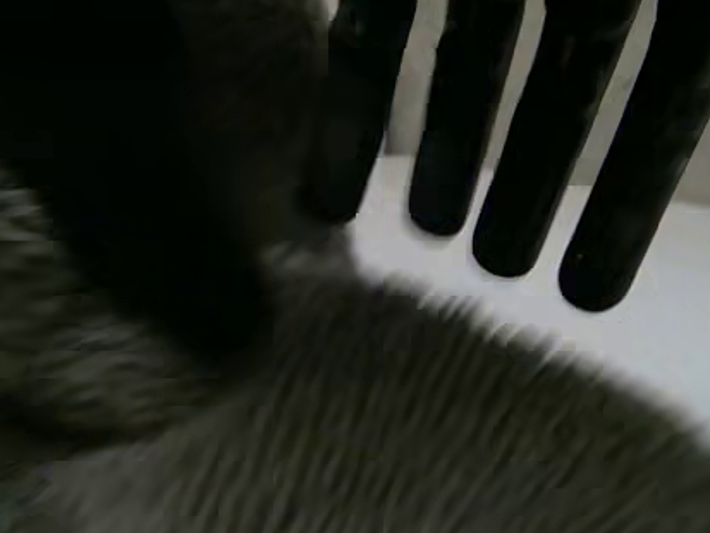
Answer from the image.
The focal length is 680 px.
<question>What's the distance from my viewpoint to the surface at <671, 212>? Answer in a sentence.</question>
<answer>It's roughly 0.567 m from the lens.</answer>
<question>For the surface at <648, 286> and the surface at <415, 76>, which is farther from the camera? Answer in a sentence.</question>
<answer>The surface at <415, 76> lies farther out.</answer>
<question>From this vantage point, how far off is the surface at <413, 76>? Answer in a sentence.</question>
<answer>It's 0.873 m away.</answer>
